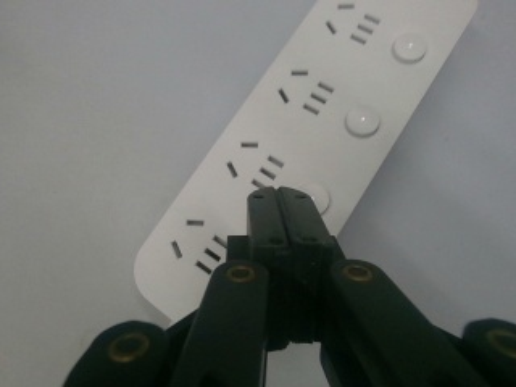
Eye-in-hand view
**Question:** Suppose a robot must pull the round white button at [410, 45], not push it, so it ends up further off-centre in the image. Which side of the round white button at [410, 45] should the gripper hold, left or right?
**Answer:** right

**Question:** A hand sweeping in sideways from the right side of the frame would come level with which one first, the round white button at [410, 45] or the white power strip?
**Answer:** the round white button

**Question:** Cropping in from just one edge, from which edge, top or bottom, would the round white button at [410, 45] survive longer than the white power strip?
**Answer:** bottom

